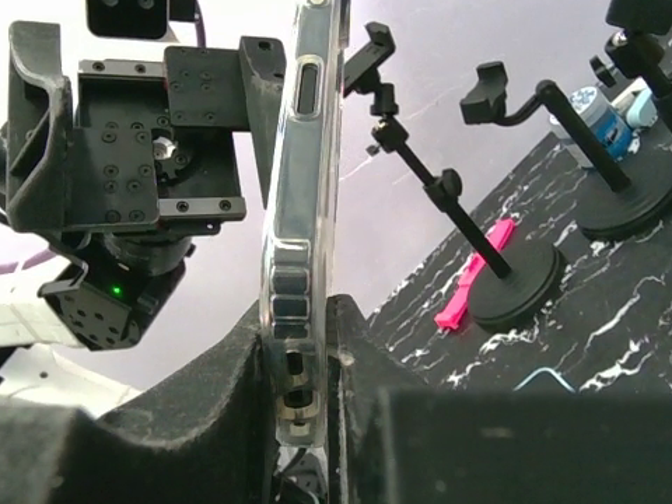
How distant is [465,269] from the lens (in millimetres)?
697

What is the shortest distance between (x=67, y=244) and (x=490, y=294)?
1.361 feet

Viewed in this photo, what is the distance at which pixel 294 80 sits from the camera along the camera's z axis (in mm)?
127

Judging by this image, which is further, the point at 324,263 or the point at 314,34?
the point at 314,34

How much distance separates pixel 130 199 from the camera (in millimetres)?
268

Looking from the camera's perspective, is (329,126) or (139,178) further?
(139,178)

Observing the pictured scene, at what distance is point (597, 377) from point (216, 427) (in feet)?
1.532

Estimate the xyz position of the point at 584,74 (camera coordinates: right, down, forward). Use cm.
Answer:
(36.1, -25.7, 87.1)

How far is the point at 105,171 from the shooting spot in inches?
10.62

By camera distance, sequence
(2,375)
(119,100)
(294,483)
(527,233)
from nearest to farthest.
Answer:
(119,100), (2,375), (294,483), (527,233)

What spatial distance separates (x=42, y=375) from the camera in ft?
1.790

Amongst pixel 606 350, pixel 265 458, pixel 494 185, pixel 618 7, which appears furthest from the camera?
pixel 494 185

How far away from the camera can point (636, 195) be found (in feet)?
1.859

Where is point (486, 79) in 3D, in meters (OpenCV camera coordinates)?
(0.140, -0.161, 0.561)

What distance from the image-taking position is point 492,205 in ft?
2.617

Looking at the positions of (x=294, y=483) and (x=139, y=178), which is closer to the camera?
(x=139, y=178)

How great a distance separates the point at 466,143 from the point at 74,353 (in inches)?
23.97

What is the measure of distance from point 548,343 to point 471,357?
9.0 cm

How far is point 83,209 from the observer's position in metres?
0.260

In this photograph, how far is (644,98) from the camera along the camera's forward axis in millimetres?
658

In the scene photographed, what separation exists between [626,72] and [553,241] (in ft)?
0.910

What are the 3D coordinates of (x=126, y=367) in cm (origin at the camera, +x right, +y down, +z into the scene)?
(-29.2, 16.1, 85.1)

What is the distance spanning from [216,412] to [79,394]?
53.4 centimetres
